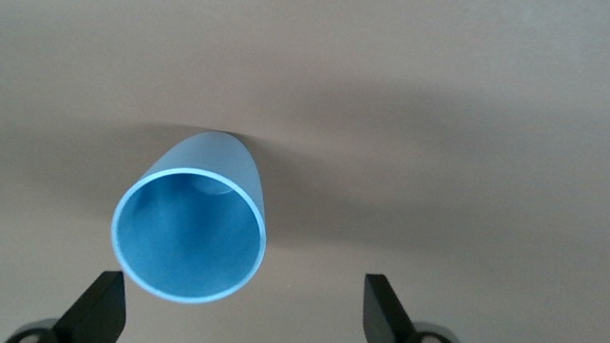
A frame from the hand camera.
Prompt: How far does the hand need to go straight ahead to be even with the light-blue cup?
(1) 3.7 cm
(2) 6.4 cm
(3) 2.1 cm
(4) 11.2 cm
Response: (4)

Prompt: lateral delta fingertips to the light-blue cup
(1) left 4.6 cm
(2) right 4.6 cm
Response: (1)

